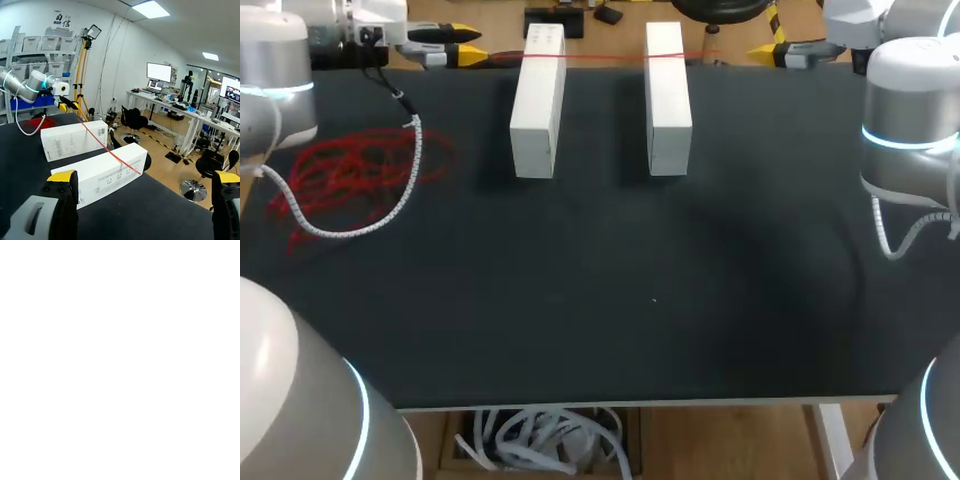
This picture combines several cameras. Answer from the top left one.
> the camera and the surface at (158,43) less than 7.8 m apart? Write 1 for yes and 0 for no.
1
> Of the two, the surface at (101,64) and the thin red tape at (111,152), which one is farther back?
the surface at (101,64)
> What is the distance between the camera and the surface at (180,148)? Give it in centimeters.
approx. 182.6 cm
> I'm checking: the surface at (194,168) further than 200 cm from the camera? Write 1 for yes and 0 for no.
0
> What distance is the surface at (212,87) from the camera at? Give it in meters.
approx. 4.035 m
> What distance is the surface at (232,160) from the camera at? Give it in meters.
approx. 0.690 m
